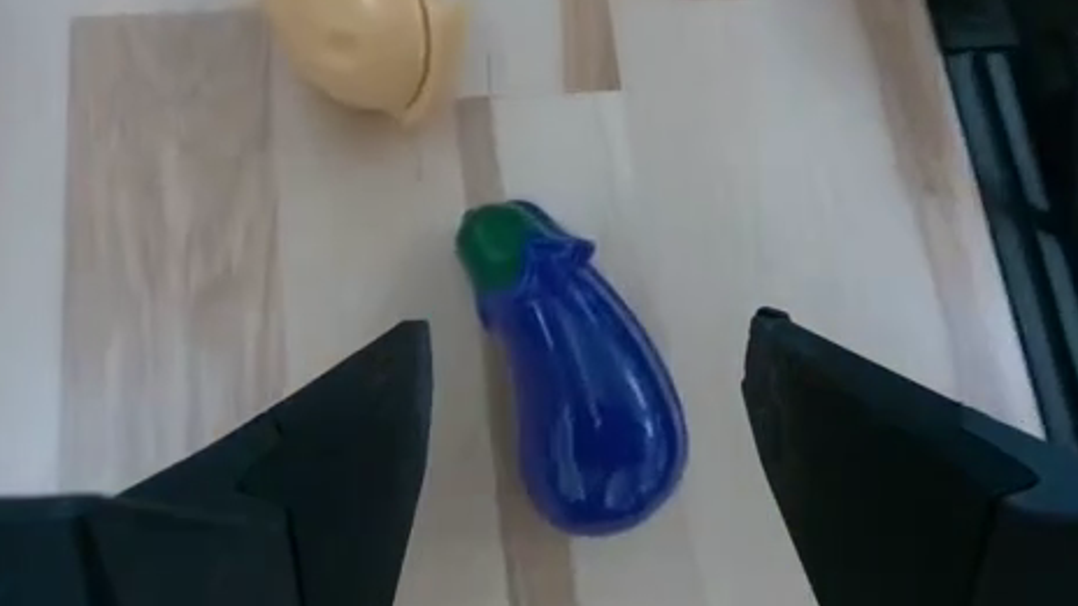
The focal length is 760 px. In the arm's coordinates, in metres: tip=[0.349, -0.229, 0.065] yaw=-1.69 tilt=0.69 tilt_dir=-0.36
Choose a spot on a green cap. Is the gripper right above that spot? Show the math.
Green cap: pixel (493, 244)
Going straight down, the gripper lands at: (516, 386)
Error right in the picture ≈ -0.005 m
Error up in the picture ≈ 0.031 m
Picture right, in the arm's axes = (cos(yaw), sin(yaw)) = (cos(-1.69), sin(-1.69)) = (-0.119, -0.993)
Picture up, in the arm's axes = (-sin(yaw), cos(yaw)) = (0.993, -0.119)
Move = error right · picture right + error up · picture up = -0.005 · (-0.119, -0.993) + 0.031 · (0.993, -0.119) = (0.031, 0.001) m
Target = tip + move = (0.349, -0.229) + (0.031, 0.001) = (0.380, -0.228) m
Length of the move = √(0.031² + 0.001²) = 0.031 m
Lined up (within 0.02 m)? 0.031 ≥ 0.02, so no
